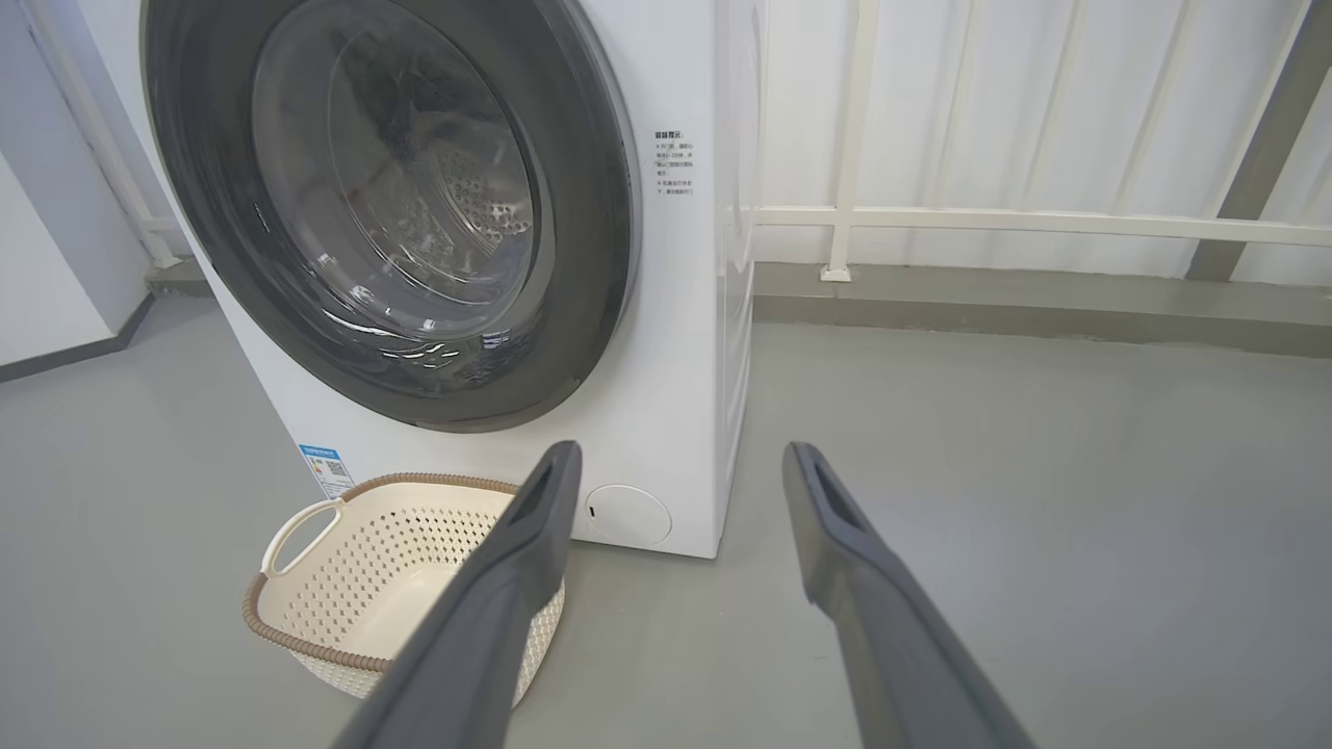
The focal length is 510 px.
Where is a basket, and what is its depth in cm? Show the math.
Location: (339, 607)
Edge pixels: (294, 654), (425, 474)
Size in pixels = √((425 − 294)² + (654 − 474)²) = 223 px
Real size ≈ 21.8 cm
Depth = focal length × real size / size in pixels = 510 × 21.8 / 223 = 49.9 cm
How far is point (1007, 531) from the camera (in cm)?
63.1
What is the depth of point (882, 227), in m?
1.143
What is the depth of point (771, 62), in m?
0.957
